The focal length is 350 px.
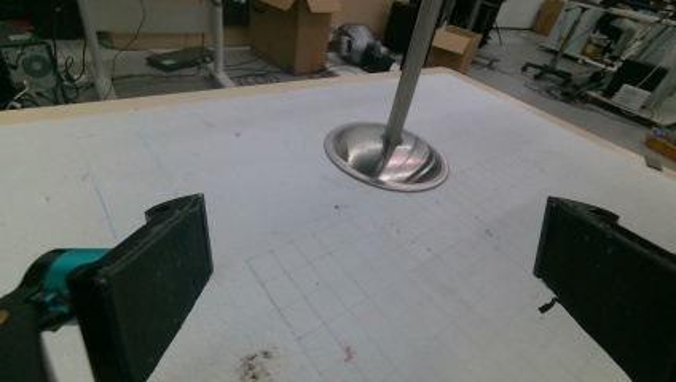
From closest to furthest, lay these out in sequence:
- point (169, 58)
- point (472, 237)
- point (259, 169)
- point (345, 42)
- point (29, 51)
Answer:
1. point (472, 237)
2. point (259, 169)
3. point (29, 51)
4. point (169, 58)
5. point (345, 42)

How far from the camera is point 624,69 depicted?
2.938 meters

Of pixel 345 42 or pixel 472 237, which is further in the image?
pixel 345 42

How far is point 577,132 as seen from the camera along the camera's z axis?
1.984 ft

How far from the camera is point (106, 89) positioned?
1.610 m

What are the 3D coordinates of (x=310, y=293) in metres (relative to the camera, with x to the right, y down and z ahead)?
(-0.018, 0.071, 0.238)

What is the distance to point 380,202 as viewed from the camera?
0.336 m

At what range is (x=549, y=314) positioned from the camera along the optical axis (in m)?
0.259

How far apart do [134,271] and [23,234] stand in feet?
0.829

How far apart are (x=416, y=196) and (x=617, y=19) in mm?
4532

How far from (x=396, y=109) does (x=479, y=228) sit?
0.150 meters

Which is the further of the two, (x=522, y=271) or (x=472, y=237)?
(x=472, y=237)

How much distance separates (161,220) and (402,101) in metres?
0.328

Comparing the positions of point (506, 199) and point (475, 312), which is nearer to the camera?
point (475, 312)

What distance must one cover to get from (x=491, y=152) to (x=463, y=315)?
29.6 centimetres

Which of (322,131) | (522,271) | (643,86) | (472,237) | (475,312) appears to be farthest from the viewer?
(643,86)

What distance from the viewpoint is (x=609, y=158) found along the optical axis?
0.527 meters

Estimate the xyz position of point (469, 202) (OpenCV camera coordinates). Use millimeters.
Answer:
(140, 13, 362)

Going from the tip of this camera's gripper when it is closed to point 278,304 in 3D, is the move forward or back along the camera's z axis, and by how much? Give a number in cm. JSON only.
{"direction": "forward", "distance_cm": 11.4}

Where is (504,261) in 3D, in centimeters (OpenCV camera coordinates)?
(14.6, 6.2, 29.8)

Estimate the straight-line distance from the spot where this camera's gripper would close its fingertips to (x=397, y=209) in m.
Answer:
0.226

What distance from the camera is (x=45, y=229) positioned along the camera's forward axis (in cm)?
24.3

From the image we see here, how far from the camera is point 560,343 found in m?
0.240

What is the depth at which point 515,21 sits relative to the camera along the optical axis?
171.82 inches

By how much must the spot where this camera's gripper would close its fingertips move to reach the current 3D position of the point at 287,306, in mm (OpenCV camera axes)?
(-43, 70, 114)

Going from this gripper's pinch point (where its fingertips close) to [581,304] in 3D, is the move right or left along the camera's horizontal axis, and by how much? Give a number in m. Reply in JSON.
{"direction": "right", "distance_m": 0.043}

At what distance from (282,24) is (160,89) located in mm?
910
